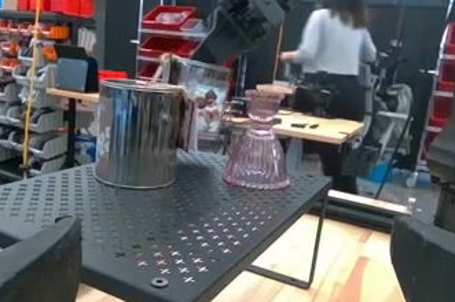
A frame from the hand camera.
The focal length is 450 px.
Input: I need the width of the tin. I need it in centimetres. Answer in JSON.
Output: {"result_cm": 7.0}
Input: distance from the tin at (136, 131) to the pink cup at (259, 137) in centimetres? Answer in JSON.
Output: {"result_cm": 12.7}
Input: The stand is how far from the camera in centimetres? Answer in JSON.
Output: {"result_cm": 33.3}
